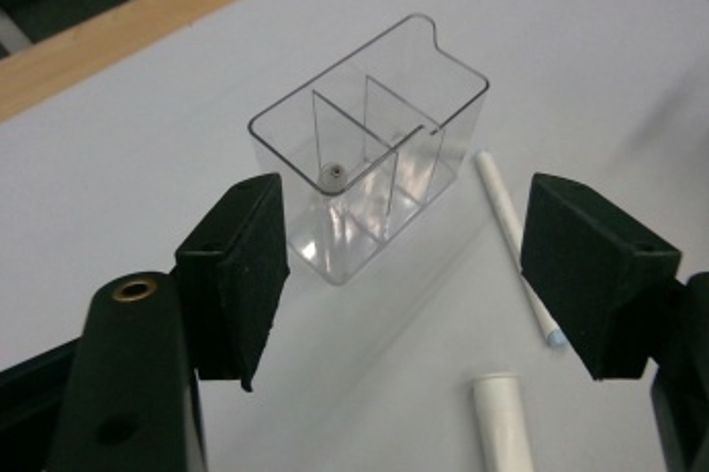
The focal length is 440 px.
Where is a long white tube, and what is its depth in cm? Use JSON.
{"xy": [499, 405], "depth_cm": 22.4}
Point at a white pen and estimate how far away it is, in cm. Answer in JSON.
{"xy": [499, 195], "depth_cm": 30.6}
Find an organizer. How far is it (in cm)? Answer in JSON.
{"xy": [346, 154], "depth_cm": 25.7}
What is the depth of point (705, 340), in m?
0.062
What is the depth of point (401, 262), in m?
0.289
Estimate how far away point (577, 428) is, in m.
0.240
